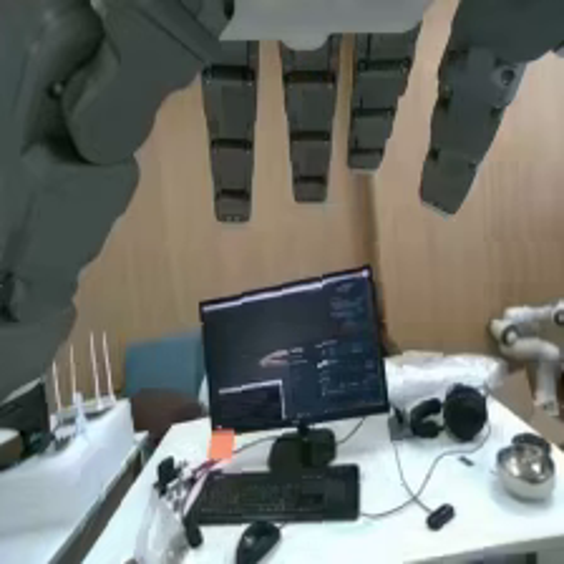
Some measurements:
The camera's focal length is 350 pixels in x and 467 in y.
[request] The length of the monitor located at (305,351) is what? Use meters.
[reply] 0.520
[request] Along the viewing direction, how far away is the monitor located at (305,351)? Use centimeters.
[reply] 103.5
